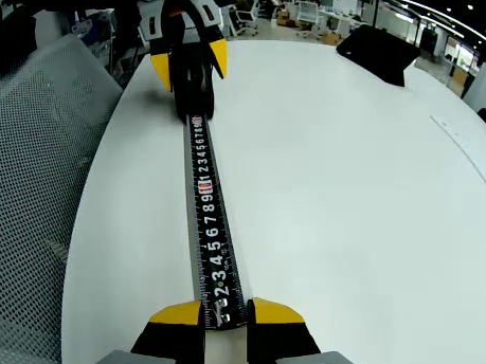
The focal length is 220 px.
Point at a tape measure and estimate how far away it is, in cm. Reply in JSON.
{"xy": [214, 257], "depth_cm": 13.6}
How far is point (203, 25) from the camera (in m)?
0.221
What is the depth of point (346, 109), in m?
0.250
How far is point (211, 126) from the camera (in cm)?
23.4
